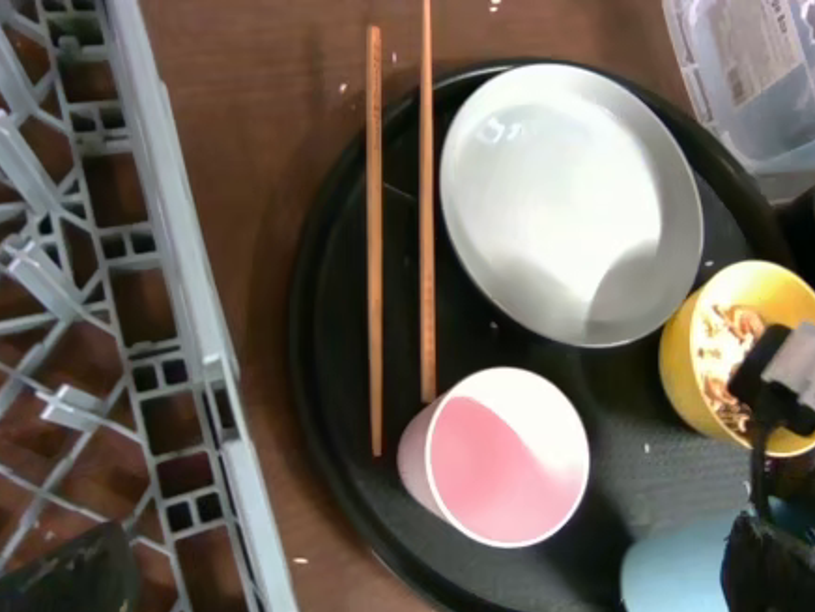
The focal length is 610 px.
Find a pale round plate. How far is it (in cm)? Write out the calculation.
Pixel: (571, 204)
Opposite edges: (467, 101), (676, 310)
Span in pixels = sqrt((676 - 467)^2 + (310 - 101)^2) = 296 px
Physical span ≈ 18.7 cm
Depth = focal length * physical span / span in pixels = 610 * 18.7 / 296 = 38.5 cm
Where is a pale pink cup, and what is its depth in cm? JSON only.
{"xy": [492, 446], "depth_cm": 31.7}
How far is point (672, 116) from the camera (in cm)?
42.3
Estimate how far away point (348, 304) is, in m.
0.342
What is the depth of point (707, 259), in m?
0.430
